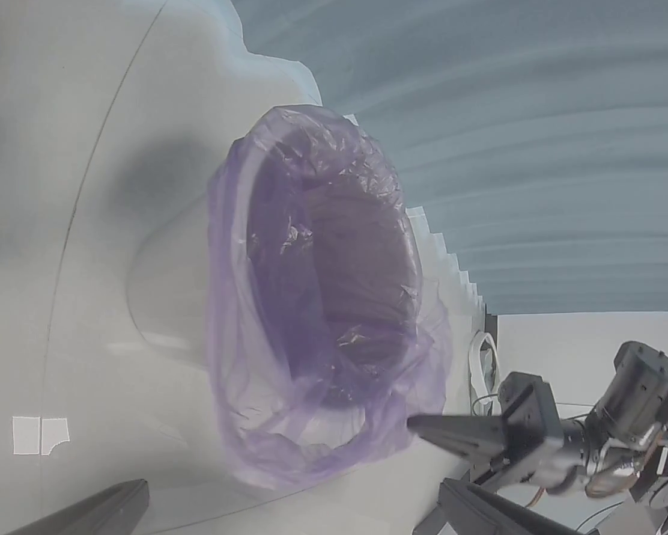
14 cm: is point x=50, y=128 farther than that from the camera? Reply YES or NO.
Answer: YES
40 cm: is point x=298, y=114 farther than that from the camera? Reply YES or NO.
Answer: NO
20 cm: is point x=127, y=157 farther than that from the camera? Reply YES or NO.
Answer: YES
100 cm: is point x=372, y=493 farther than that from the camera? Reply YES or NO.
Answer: NO
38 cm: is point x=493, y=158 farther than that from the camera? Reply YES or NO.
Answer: YES
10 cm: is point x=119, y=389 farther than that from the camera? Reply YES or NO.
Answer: YES
